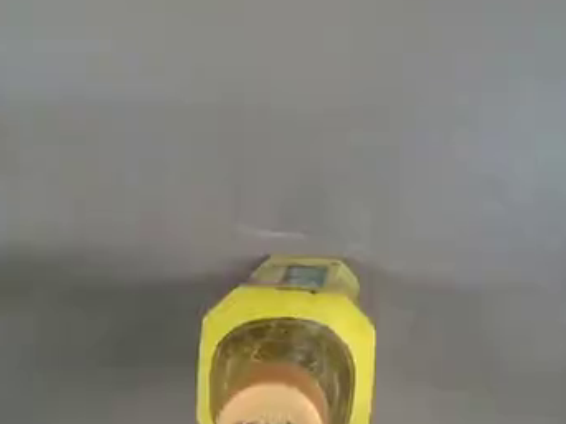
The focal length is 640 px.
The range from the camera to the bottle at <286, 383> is sixteen centimetres.
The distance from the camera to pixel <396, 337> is thirty-seven centimetres.
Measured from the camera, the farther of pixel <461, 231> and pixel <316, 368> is pixel <461, 231>.
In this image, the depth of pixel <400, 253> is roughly thirty-seven centimetres.
